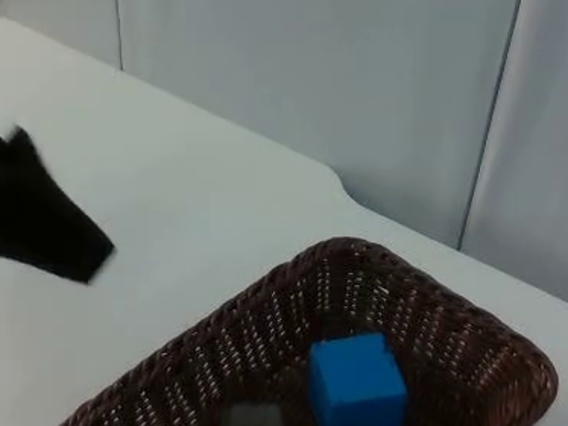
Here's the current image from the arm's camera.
[request] Which one's nearer, the surface at (x=401, y=237) or the surface at (x=255, y=296)?
[reply] surface at (x=255, y=296)
[request] Which one's nearer, the surface at (x=204, y=420) or the surface at (x=214, y=250)?
[reply] surface at (x=204, y=420)
[request] Which one's nearer, the surface at (x=498, y=425) or the surface at (x=345, y=246)?
[reply] surface at (x=498, y=425)
